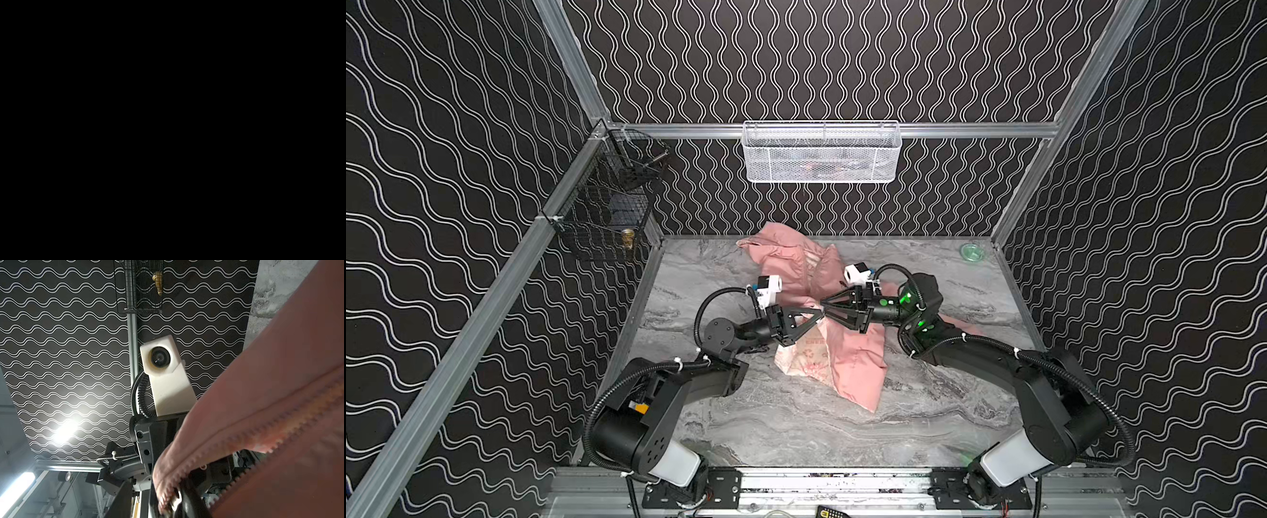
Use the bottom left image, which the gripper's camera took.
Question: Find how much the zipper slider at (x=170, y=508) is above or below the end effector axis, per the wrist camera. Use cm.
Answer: down 1.3 cm

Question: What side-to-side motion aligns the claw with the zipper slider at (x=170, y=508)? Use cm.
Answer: right 0.9 cm

